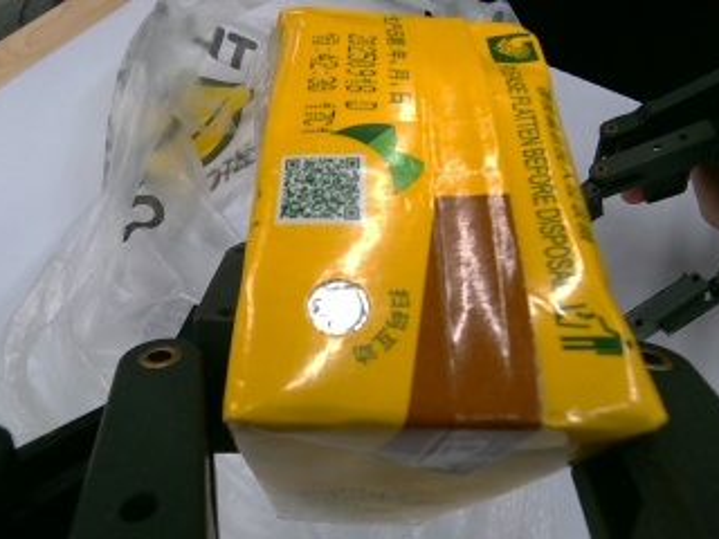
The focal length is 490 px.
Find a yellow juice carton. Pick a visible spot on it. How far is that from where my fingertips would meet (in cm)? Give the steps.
Where the fingertips would meet: pixel (364, 278), depth ≈ 11.2 cm
Yellow juice carton: pixel (434, 364), depth ≈ 6.1 cm
Forward = object depth − fingertip depth = 6.1 − 11.2 = -5.1 cm
Right of the fingertips ≈ 0.4 cm
Down from the fingertips ≈ 1.0 cm
Distance = √(forward² + right² + down²) = √((-5.1)² + 0.4² + 1.0²) = 5.2 cm
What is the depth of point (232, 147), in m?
0.297
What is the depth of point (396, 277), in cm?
6.6
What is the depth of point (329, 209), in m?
0.071
